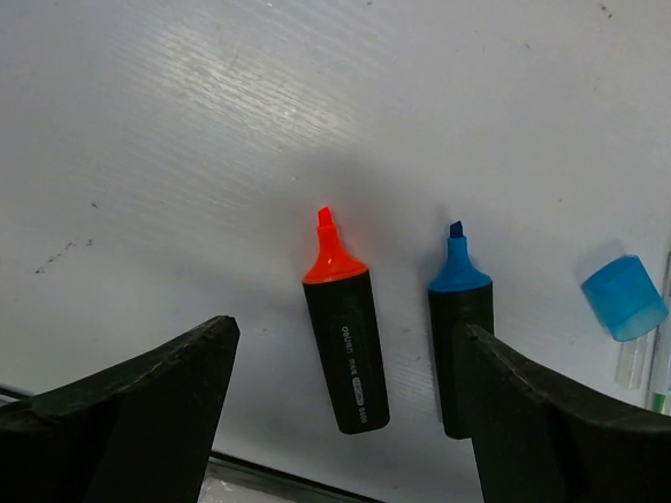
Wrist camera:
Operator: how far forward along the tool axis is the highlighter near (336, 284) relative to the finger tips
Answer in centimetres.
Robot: 3.0
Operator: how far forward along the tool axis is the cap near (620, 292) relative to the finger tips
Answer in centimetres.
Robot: 3.9
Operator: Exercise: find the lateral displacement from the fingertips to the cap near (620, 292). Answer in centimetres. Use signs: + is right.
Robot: +11.9
